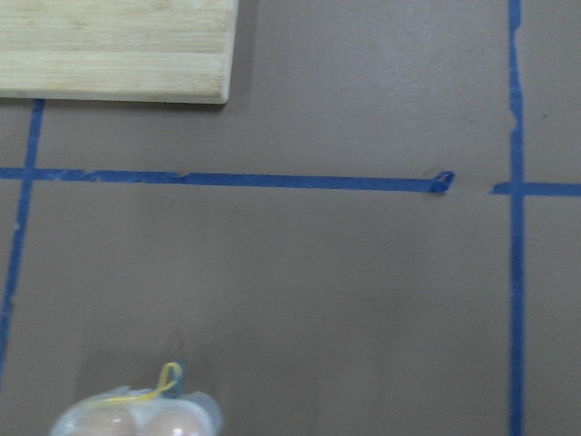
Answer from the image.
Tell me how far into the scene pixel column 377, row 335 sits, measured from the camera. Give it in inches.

about 12.4 inches

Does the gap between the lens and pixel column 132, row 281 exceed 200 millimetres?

yes

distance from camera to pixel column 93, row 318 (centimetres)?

about 33.4 centimetres

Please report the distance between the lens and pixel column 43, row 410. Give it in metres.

about 0.328 metres

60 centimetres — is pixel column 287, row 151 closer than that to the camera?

yes

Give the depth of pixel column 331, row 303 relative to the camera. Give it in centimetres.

about 32.1 centimetres

